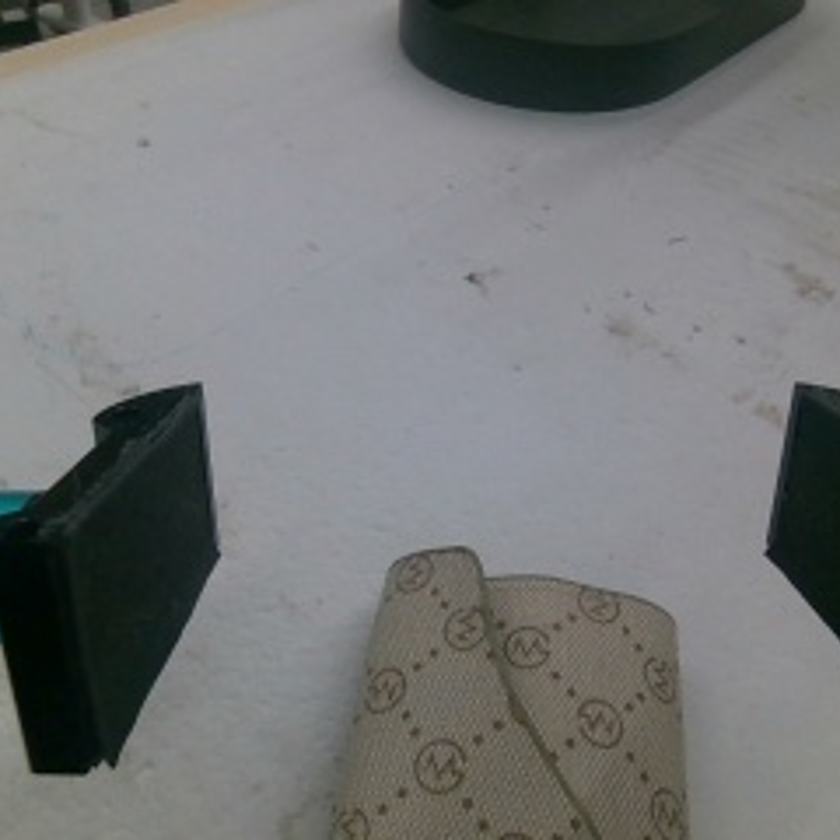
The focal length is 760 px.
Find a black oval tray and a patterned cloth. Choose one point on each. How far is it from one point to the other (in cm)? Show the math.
Black oval tray: pixel (596, 54), depth ≈ 32.3 cm
Patterned cloth: pixel (526, 712), depth ≈ 13.1 cm
Difference in the image plane ≈ 21.4 cm
Depth difference = 32.3 - 13.1 = 19.2 cm
Distance = sqrt(difference in the image plane^2 + depth difference^2) = sqrt(21.4^2 + 19.2^2) = 28.8 cm
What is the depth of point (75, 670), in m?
0.071
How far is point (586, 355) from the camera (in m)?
0.234
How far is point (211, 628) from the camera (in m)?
0.168
